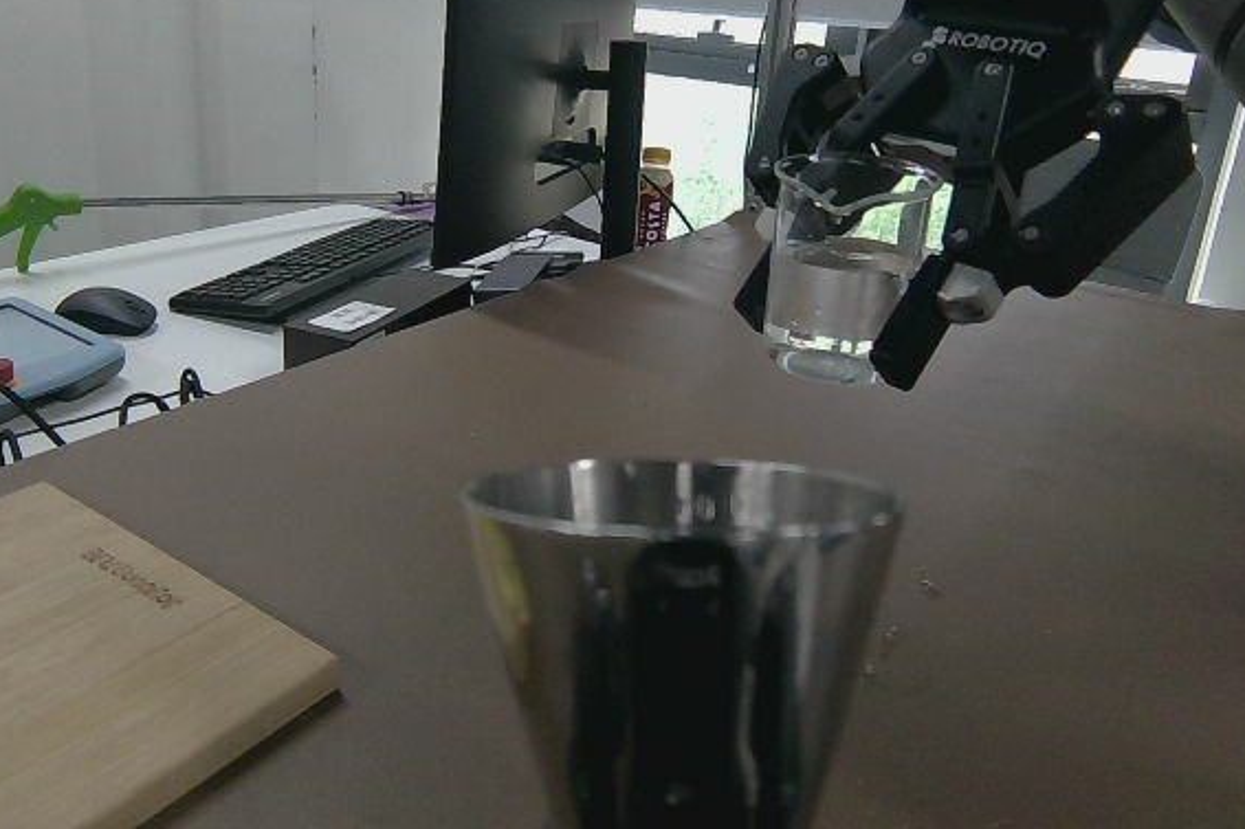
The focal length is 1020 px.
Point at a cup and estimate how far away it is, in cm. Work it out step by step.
Pixel: (680, 608)
Edges: (502, 644), (861, 644)
Apparent size = 861 - 502 = 359 px
Physical size ≈ 5.9 cm
Depth = focal length · physical size / apparent size = 1020 · 5.9 / 359 = 16.8 cm
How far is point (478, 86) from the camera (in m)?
0.932
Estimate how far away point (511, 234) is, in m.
1.071
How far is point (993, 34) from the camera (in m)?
0.331
